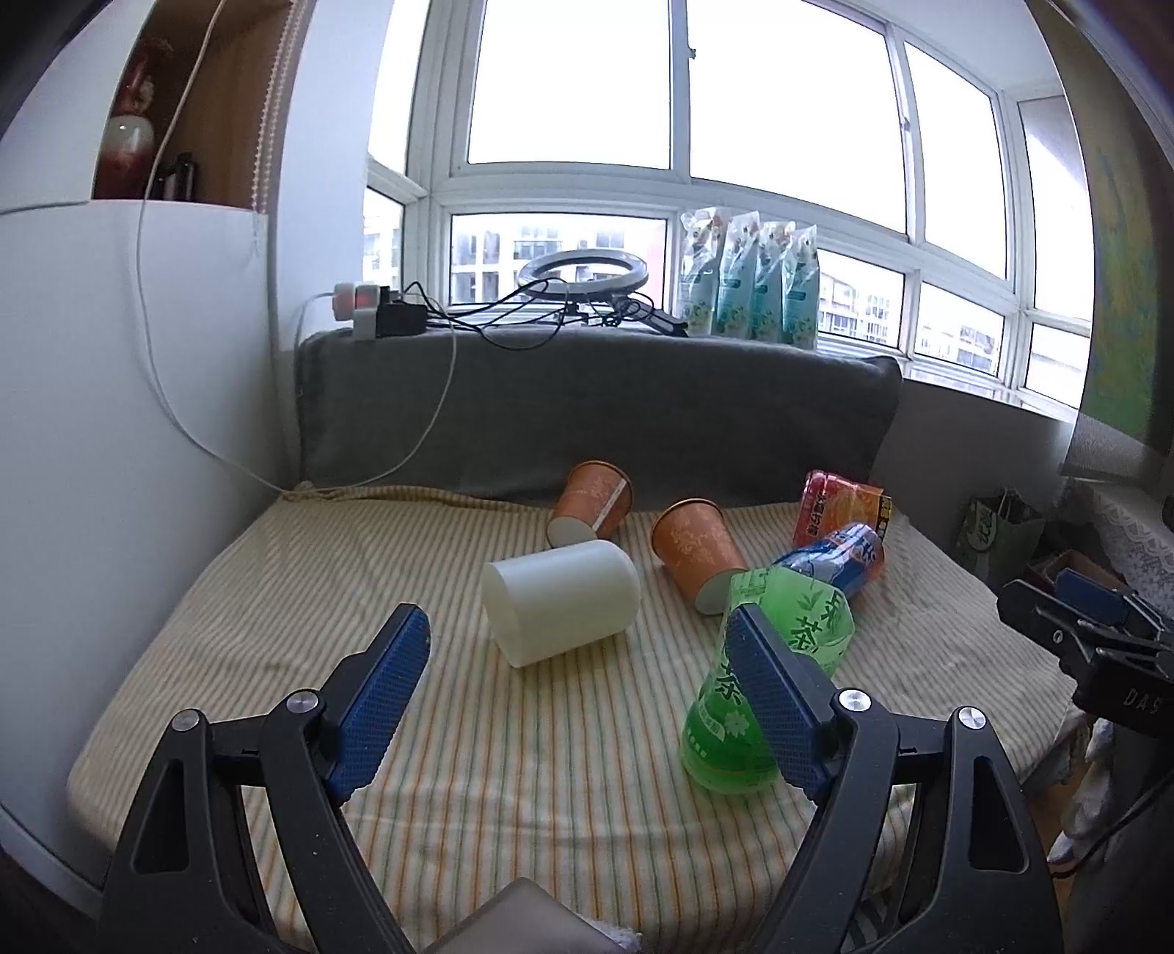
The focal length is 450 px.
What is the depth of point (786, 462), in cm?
57.0
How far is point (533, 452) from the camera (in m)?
0.547
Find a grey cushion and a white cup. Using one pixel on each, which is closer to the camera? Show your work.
Grey cushion: pixel (727, 422), depth ≈ 54.8 cm
White cup: pixel (552, 601), depth ≈ 27.4 cm
Comparison: 27.4 < 54.8
Closer: white cup
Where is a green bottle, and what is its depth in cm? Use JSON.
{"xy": [727, 756], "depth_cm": 18.4}
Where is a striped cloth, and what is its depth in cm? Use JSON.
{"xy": [548, 773], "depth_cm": 21.4}
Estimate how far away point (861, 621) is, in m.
0.326
